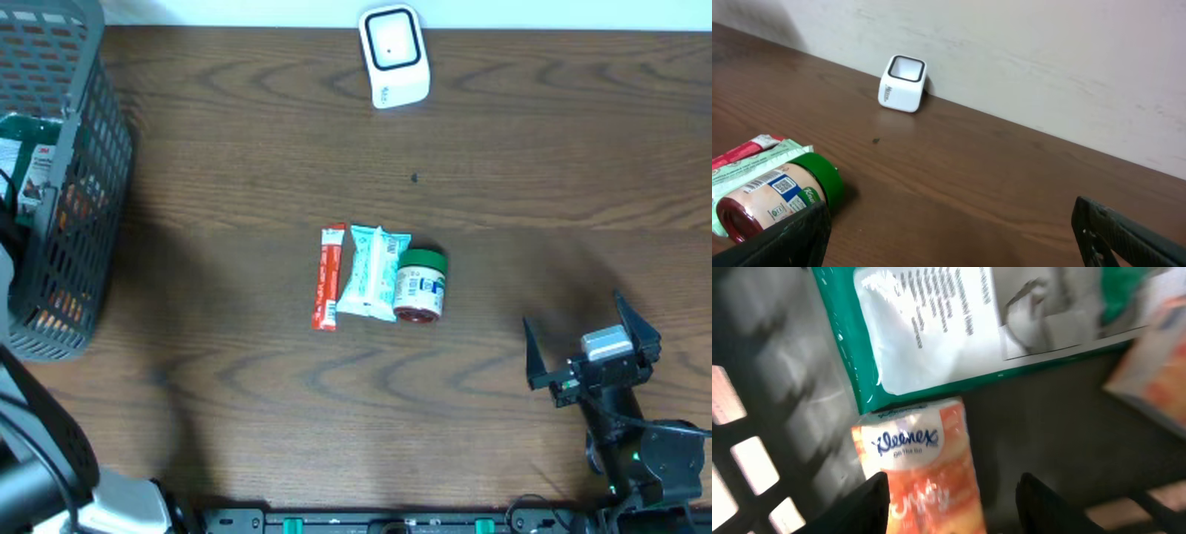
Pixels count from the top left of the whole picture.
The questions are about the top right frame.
Prompt: How far to the left or right of where the gripper is pointing is the scanner near (903, 83)? Measure in mm. Answer in JSON. Count left as positive.
Response: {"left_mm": 88}

Prompt: How far to the left or right of where the gripper is pointing is the jar near (779, 193)? Measure in mm. Answer in JSON. Positive means left.
Response: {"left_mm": 142}

Prompt: Tell me the along-axis distance from the gripper's tips to the scanner near (903, 83). Measure in mm. Answer in JSON.
Response: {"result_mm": 399}

Prompt: Along the approach vector, what's the offset from the TCP to the jar near (779, 193)? Measure in mm. Answer in JSON.
Response: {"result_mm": 89}

